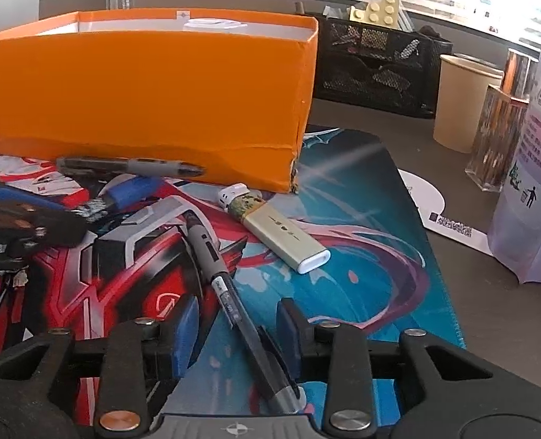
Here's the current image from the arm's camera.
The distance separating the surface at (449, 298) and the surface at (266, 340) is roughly 0.108 metres.
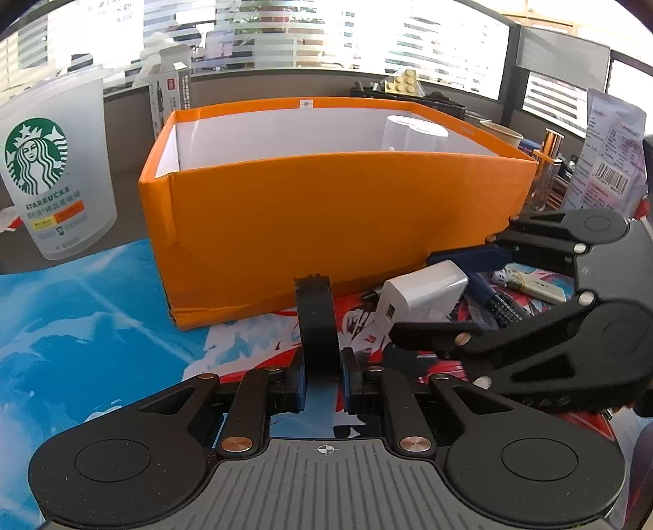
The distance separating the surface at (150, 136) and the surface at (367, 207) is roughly 0.427 metres.
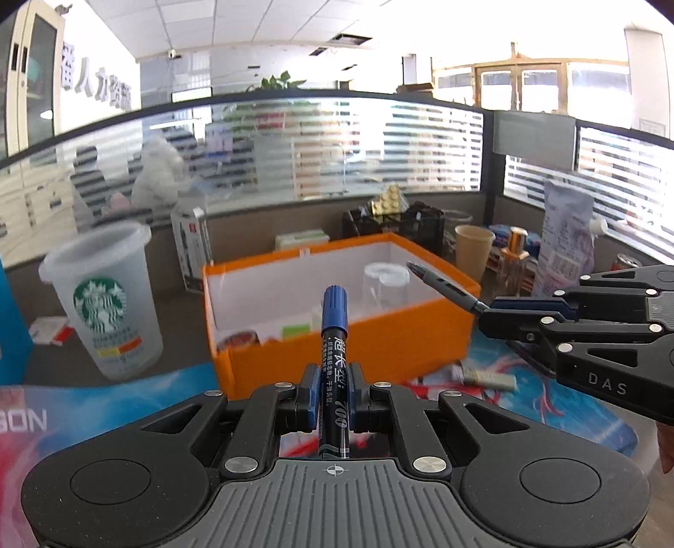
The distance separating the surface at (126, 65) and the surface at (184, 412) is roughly 4.658 metres.
